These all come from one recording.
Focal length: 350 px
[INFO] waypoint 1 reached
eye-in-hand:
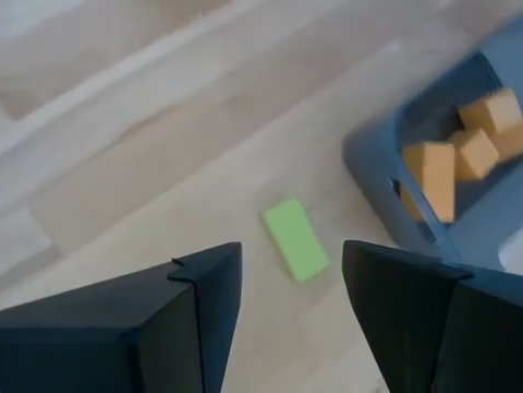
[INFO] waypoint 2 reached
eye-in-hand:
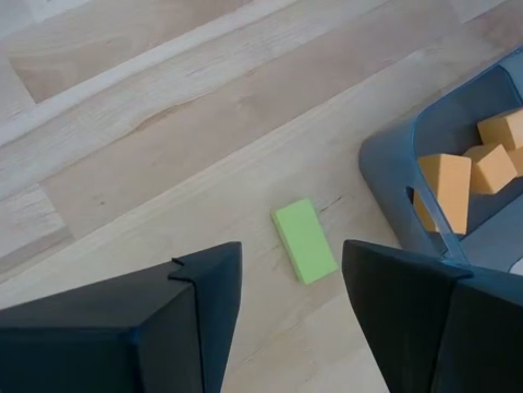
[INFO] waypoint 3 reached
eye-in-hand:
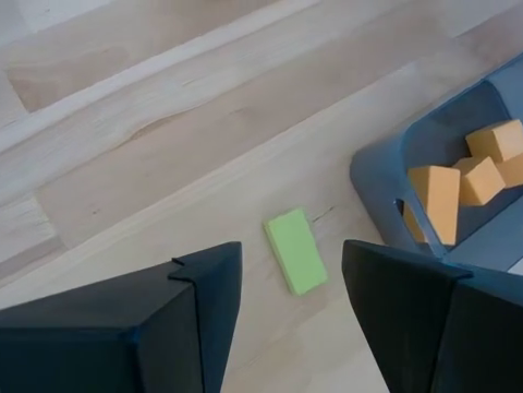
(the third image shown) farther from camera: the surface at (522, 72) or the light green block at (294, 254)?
The surface at (522, 72).
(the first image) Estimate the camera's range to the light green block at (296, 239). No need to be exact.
About 267 mm.
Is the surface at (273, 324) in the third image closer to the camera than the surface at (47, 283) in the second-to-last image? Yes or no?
No.
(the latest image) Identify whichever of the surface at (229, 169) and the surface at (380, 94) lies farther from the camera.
The surface at (380, 94).
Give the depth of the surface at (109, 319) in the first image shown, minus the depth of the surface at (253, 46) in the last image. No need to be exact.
-237 mm.
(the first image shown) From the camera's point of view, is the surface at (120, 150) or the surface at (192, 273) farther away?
The surface at (120, 150).
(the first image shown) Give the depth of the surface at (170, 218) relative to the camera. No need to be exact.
About 257 mm.
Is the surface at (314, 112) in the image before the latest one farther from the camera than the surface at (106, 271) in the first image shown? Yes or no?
Yes.
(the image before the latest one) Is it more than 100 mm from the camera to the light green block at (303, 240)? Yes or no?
Yes.
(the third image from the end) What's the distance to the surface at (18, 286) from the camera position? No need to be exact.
About 230 mm.
